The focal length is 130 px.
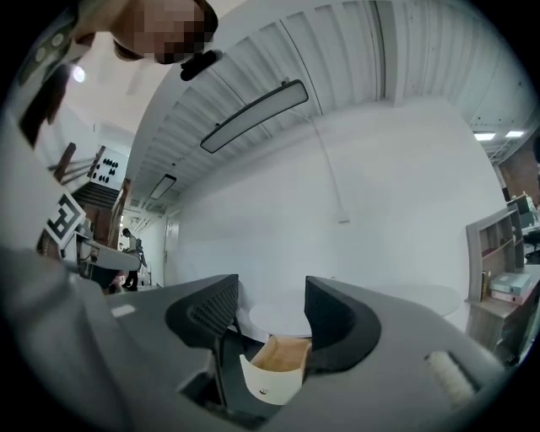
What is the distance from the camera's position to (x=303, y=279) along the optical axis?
992mm

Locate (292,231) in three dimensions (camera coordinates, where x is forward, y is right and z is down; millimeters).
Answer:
(1135, 179, 158)

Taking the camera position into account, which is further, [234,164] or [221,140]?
[234,164]

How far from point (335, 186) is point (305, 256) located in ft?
2.147

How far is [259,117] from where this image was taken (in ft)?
3.068

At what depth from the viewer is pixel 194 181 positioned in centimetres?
234.5

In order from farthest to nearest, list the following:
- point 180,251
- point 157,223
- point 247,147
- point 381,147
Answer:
point 157,223 → point 180,251 → point 247,147 → point 381,147

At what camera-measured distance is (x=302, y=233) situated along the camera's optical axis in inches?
42.82

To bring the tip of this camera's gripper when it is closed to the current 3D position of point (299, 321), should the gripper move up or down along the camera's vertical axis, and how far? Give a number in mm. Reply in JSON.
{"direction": "down", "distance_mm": 480}

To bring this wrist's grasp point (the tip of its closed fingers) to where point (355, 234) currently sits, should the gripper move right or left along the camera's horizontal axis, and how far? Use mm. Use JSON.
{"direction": "right", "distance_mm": 652}

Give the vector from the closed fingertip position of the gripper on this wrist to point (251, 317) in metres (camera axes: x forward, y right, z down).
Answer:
(0.462, -0.106, 0.508)

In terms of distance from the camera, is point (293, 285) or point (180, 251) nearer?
point (293, 285)

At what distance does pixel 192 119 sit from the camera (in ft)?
3.666

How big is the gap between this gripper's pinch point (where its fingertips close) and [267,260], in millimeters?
1161

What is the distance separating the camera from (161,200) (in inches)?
97.46

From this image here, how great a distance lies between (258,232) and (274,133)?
129.2cm

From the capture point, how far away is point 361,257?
81.8cm

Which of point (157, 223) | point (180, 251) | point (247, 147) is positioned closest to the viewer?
point (247, 147)

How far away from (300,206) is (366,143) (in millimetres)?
890

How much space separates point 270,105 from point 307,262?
1.338 metres

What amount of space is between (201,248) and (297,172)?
5.700 feet

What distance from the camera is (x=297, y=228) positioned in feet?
3.675

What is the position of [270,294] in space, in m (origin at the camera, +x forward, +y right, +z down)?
(1.101, -0.022, 0.770)

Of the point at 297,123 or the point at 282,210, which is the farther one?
the point at 297,123

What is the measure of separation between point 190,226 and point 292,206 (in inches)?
75.97

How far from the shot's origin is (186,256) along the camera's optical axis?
196.4cm

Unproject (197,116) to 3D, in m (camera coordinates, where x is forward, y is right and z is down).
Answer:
(1.093, -0.849, -1.117)
